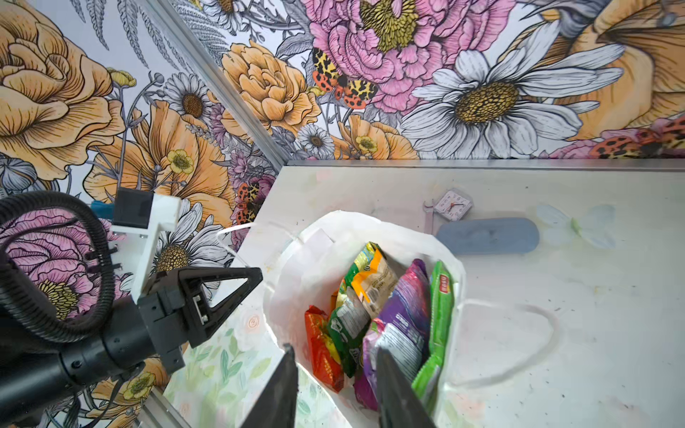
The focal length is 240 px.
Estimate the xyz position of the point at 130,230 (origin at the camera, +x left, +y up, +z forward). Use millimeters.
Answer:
(171, -3, 200)

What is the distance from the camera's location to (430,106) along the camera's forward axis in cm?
50.2

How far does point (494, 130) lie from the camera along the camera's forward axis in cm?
49.5

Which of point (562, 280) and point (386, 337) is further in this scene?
point (562, 280)

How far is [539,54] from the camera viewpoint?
365 mm

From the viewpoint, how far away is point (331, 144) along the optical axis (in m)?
0.733

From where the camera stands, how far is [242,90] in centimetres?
68.3

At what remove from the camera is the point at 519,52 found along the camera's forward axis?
1.221ft

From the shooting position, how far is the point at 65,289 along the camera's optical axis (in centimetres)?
47.7

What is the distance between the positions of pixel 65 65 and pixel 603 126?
0.961 meters

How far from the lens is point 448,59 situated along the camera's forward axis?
0.417 m

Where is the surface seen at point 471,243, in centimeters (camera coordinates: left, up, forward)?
(-24.8, -2.9, 43.7)

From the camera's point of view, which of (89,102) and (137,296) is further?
(89,102)

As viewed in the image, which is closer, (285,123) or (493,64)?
(493,64)

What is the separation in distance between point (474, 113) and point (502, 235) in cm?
23.4

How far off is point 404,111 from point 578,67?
0.899ft

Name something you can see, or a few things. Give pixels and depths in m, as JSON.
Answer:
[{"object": "red-orange packet", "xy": [322, 348], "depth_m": 0.290}, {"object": "green bag", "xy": [440, 315], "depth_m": 0.246}, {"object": "blue-grey oval case", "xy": [489, 235], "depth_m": 0.428}]

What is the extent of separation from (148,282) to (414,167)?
571mm
